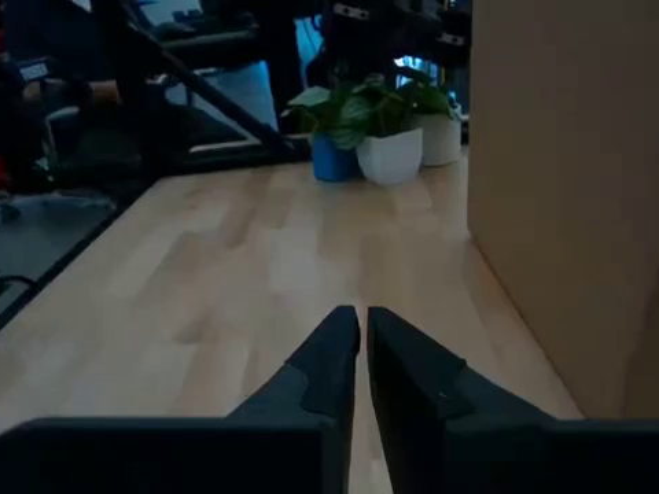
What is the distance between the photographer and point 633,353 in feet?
0.65

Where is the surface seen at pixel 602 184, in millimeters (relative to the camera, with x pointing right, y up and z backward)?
(123, 28, -205)

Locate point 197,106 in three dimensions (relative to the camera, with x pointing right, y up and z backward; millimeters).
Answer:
(-237, 251, -784)

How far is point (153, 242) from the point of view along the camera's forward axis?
55.0 centimetres

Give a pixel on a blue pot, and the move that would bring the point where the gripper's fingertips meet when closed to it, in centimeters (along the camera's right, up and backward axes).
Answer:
(335, 154), offset (0.1, 14.7, -50.6)

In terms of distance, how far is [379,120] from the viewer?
1.865 ft

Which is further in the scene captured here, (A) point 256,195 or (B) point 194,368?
(A) point 256,195

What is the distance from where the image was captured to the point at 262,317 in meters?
0.38

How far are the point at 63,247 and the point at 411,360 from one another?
598 mm

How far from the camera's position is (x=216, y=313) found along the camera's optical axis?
1.288 feet

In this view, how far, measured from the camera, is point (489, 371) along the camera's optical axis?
29.4 centimetres

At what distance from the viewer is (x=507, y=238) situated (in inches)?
13.68

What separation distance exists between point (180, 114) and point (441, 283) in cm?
60.3

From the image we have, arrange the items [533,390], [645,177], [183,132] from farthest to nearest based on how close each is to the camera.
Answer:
[183,132] → [533,390] → [645,177]

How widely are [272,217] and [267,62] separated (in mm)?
645

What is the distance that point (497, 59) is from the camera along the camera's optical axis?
323mm

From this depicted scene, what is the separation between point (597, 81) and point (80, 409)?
1.189 ft
